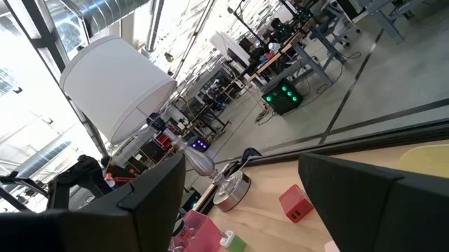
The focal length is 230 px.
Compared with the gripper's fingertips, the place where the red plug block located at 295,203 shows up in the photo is lower.
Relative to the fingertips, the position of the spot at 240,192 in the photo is lower.
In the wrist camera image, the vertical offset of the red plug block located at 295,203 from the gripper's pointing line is 8 in down.
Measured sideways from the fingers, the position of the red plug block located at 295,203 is 4 in to the right.
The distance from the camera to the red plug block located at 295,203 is 15 in.
